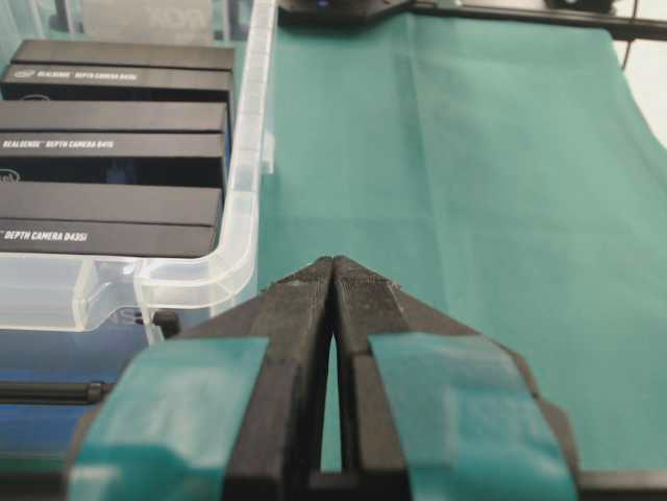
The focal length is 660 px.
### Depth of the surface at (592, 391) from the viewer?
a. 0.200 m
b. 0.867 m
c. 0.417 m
c

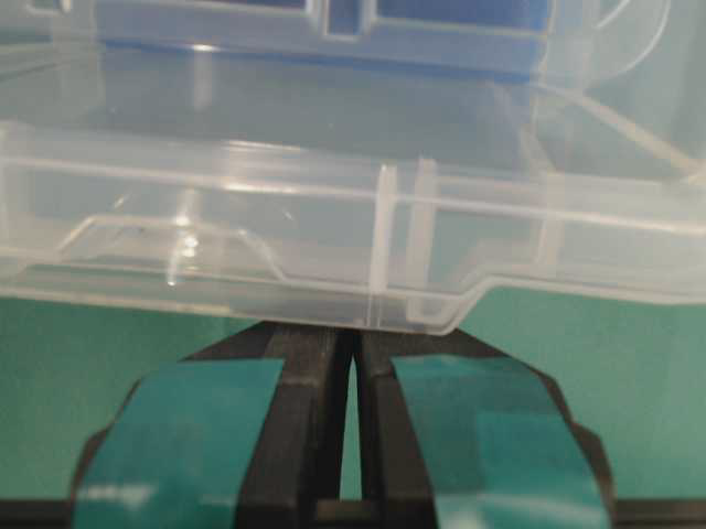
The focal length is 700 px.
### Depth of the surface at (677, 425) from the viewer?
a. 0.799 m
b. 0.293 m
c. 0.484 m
b

